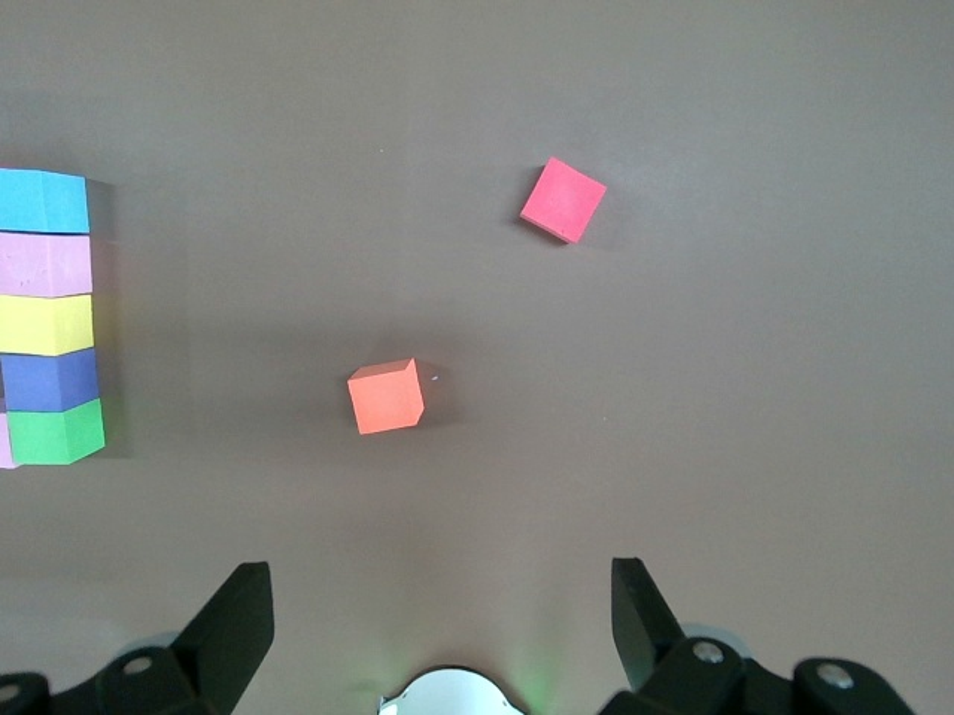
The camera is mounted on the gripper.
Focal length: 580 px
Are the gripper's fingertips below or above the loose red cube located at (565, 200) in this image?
below

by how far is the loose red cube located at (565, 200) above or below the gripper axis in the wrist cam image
16.6 centimeters up

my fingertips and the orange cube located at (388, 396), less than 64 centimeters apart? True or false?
true

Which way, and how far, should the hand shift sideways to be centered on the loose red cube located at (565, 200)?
9.6 centimeters right

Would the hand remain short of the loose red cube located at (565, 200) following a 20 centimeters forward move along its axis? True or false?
true

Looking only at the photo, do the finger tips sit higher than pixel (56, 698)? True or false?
true

